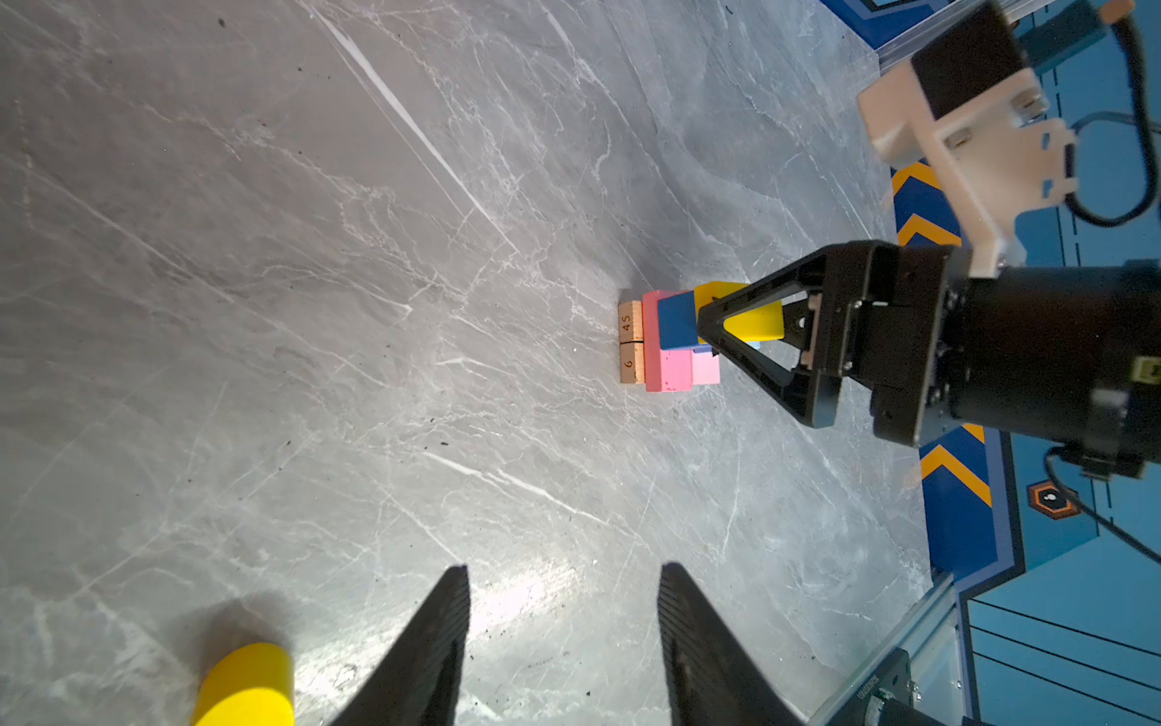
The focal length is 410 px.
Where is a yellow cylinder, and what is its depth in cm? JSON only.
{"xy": [248, 686], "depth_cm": 13.6}
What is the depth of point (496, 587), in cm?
21.5
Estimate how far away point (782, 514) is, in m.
0.367
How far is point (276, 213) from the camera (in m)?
0.173
